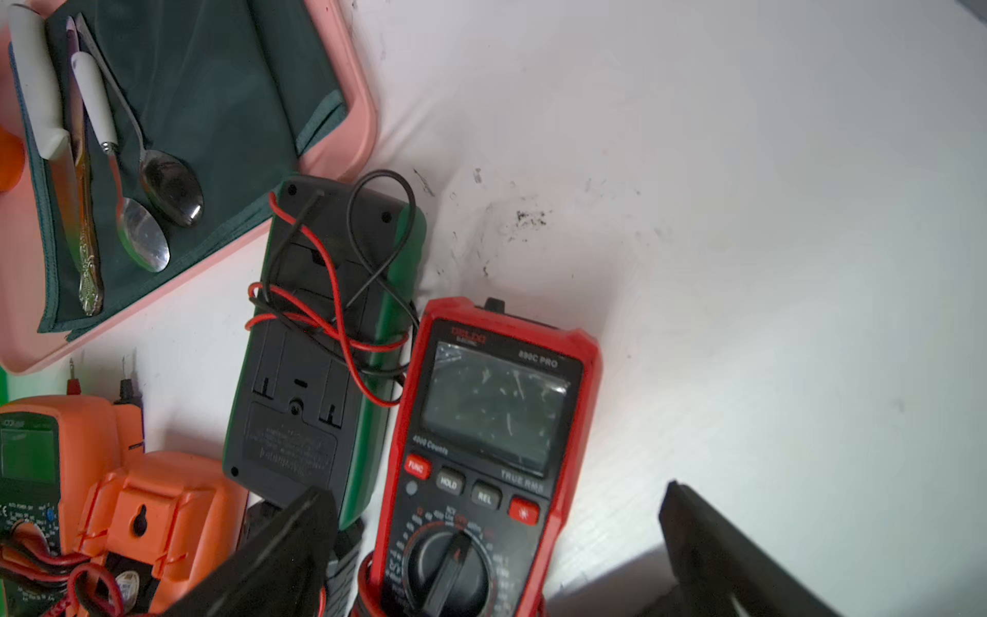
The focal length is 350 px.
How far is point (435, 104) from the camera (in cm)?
20.5
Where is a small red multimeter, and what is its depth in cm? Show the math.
Pixel: (498, 399)
Edges: (391, 446), (575, 488)
Size in the image = sqrt((575 - 391)**2 + (488 - 446)**2) = 189 px
True size ~ 7.9 cm
Distance from the camera = focal length * true size / size in the image = 350 * 7.9 / 189 = 14.6 cm
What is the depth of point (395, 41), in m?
0.213
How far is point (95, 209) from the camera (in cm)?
26.8
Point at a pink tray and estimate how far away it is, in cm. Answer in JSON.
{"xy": [337, 157], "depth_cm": 21.7}
